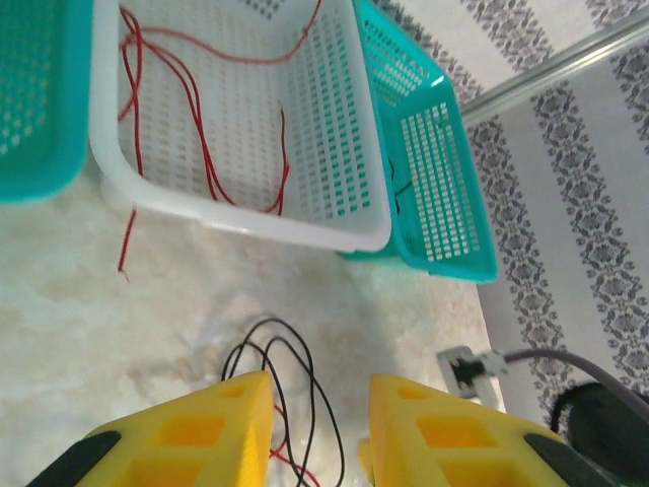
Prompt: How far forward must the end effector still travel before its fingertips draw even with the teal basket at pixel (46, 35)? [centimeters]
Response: 16.9 cm

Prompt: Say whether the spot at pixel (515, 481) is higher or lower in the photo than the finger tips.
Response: lower

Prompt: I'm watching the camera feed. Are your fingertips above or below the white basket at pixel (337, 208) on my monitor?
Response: below

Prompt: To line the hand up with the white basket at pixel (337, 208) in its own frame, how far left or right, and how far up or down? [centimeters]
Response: 1.6 cm right; 7.1 cm down

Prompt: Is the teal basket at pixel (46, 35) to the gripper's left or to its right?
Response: left

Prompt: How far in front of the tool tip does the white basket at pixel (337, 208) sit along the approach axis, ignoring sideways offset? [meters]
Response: 0.311 m

